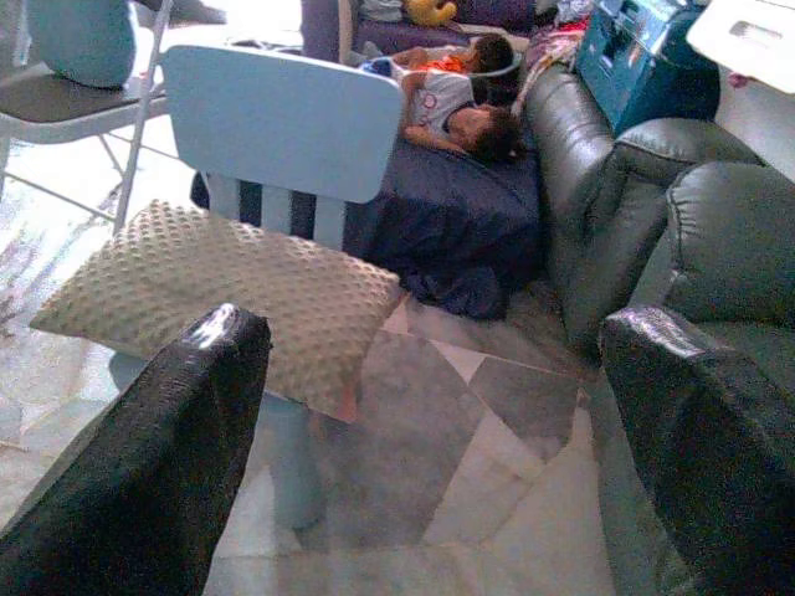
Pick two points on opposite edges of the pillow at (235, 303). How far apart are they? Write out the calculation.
True span ≈ 40.3 cm
Endpoints: (88, 260), (370, 343)
Span in pixels = √((370 − 88)² + (343 − 260)²) = 294 px
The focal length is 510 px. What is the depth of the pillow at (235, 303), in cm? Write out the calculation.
Depth = focal length × true span / span in pixels = 510 × 40.3 / 294 = 69.9 cm
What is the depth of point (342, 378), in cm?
60.2
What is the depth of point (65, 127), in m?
0.973
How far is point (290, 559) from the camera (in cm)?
79.8
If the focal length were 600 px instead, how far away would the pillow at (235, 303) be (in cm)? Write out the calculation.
Depth = focal length × true span / span in pixels = 600 × 40.3 / 294 = 82.2 cm
